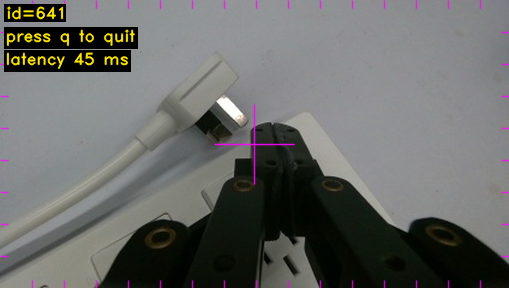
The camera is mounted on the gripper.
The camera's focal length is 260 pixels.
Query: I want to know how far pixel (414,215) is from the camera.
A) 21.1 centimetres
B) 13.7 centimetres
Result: B)
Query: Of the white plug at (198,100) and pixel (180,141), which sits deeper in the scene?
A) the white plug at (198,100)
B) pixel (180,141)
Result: B)
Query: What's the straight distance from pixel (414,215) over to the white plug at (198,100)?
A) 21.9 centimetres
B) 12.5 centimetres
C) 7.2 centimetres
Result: B)
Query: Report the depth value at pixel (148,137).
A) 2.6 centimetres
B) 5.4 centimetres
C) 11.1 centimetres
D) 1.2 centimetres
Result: C)
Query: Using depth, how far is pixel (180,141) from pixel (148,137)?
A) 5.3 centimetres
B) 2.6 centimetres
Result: B)
